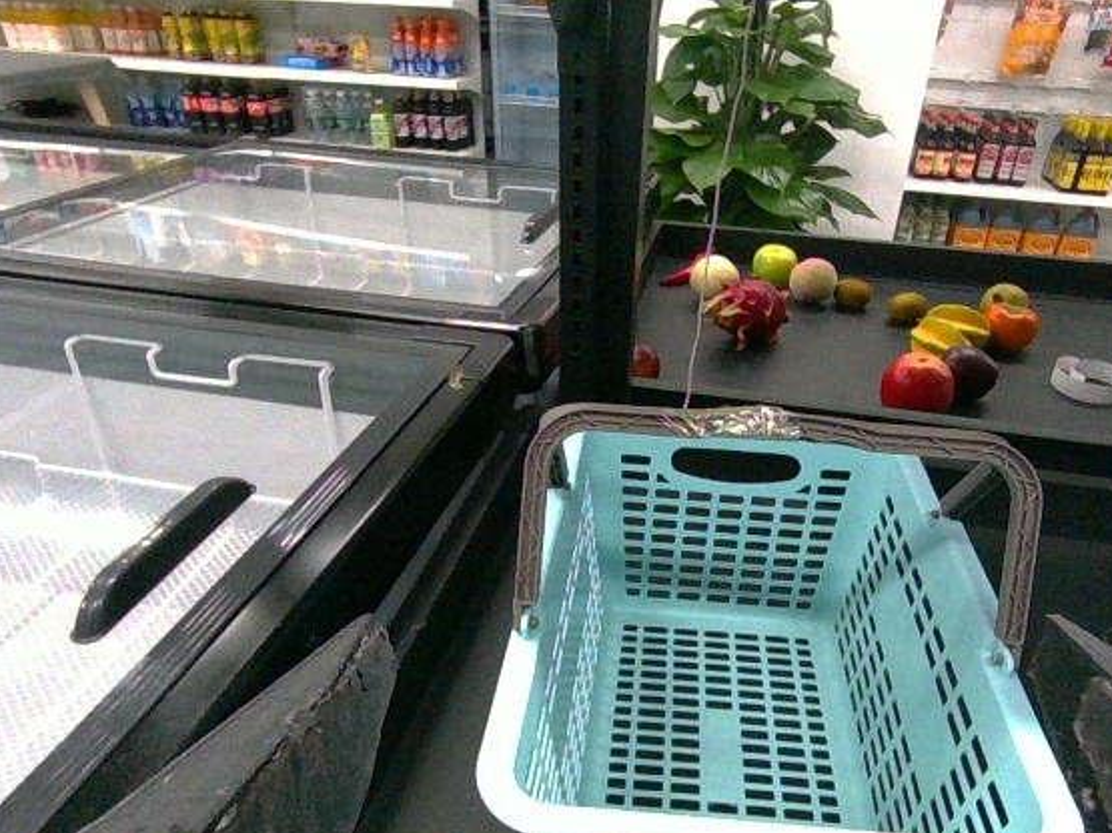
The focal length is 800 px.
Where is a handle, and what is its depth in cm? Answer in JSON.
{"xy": [195, 517], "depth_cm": 59.2}
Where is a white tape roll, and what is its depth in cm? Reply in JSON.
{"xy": [1086, 379], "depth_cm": 121.6}
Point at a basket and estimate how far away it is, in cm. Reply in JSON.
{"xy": [766, 743], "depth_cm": 63.7}
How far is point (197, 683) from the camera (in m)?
0.467
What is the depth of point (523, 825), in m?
0.352
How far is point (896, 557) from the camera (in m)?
0.614
